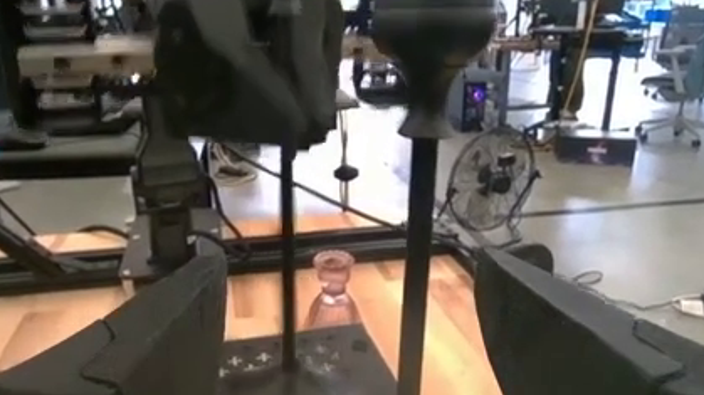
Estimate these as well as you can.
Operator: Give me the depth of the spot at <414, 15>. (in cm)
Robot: 10.4cm
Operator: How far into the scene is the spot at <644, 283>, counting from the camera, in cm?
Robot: 260.7cm
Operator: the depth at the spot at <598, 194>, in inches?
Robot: 148.1in
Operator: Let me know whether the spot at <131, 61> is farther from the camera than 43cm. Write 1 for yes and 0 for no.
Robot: 0
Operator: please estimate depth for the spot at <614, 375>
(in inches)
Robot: 2.8in
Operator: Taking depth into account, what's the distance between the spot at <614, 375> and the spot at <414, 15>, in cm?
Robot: 6.9cm
